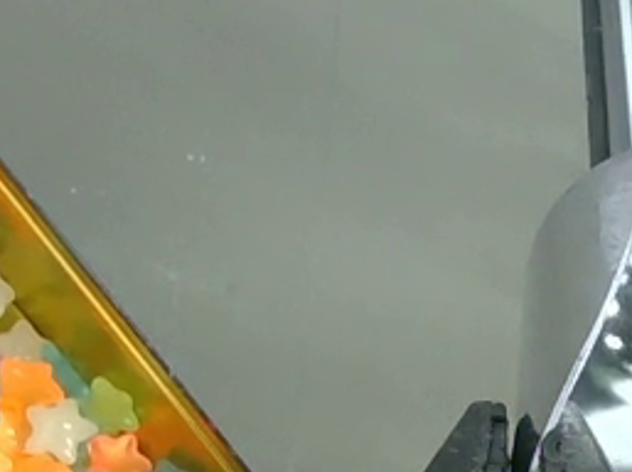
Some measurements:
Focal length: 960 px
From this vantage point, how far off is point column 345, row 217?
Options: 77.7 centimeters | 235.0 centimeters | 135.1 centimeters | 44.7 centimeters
44.7 centimeters
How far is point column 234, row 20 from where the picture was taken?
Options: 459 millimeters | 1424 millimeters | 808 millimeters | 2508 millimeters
459 millimeters
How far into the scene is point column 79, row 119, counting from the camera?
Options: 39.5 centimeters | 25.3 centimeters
39.5 centimeters
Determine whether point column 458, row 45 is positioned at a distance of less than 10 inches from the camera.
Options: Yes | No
No
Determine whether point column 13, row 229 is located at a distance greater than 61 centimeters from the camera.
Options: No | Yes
No
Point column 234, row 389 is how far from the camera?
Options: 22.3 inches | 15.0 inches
15.0 inches
